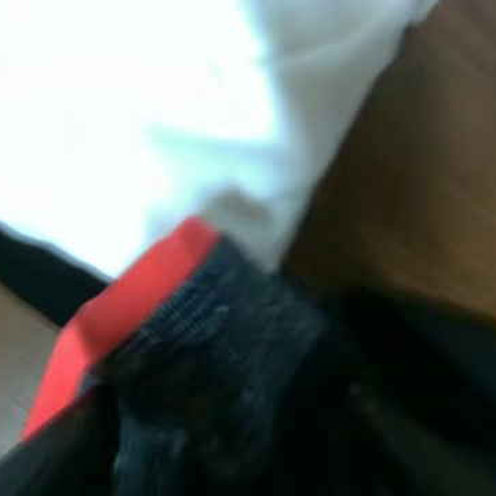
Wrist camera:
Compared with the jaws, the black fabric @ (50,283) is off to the left.
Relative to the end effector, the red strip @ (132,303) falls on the left.
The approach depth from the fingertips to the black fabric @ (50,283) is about 3.5 inches.
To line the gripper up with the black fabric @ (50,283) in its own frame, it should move 2.9 inches to the left and 0.9 inches down.
